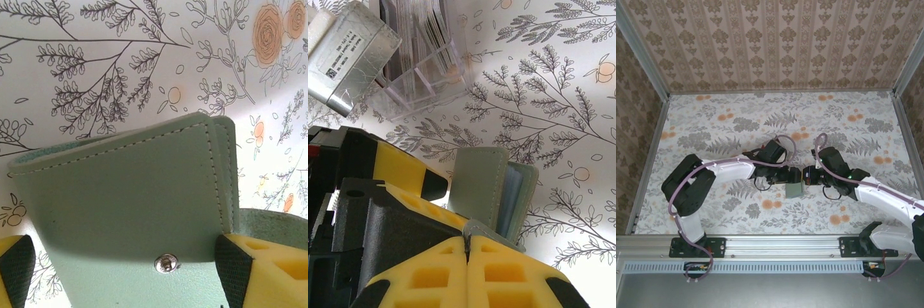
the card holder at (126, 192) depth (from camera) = 8.5 cm.
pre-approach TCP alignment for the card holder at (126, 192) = 0.0 cm to the left, then 2.3 cm up.
